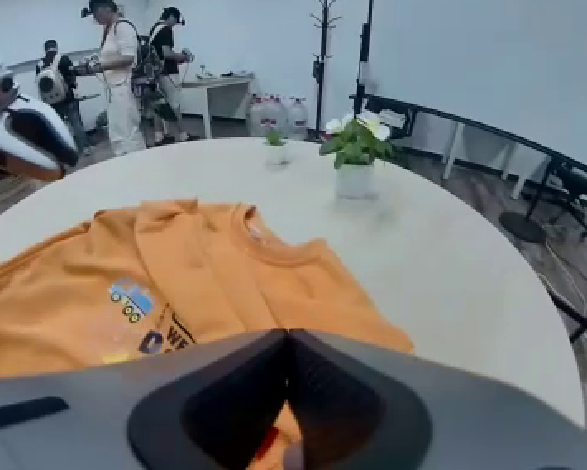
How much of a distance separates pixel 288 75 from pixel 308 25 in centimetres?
65.6

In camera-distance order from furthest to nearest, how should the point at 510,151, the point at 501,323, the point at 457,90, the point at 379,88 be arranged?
the point at 510,151 → the point at 379,88 → the point at 457,90 → the point at 501,323

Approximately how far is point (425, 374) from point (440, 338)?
20.2 centimetres

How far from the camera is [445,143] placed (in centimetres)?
242.2

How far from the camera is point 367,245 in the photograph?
0.34 metres

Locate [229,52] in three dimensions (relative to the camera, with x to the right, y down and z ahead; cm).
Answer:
(-93.3, -260.8, 295.0)

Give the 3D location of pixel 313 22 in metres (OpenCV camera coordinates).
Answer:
(0.236, -2.430, 2.261)

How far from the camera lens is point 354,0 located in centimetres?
194.1

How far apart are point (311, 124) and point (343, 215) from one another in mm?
2911

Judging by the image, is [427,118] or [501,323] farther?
[427,118]

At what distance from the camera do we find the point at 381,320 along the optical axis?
20.5 centimetres

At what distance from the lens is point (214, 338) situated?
0.19 meters

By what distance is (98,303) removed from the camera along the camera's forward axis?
0.23m

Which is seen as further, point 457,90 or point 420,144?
point 420,144

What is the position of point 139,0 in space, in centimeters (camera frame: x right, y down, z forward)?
(-279.7, -413.6, 288.4)

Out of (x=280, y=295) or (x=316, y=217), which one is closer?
(x=280, y=295)

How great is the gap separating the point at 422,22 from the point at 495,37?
27.2 centimetres

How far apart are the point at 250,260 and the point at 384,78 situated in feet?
3.26

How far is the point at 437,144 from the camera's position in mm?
2485

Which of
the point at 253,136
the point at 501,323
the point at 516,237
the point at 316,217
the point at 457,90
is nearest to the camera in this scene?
the point at 501,323

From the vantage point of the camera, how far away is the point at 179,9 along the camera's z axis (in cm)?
285.1

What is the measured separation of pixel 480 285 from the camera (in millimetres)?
276

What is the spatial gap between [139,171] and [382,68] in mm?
976
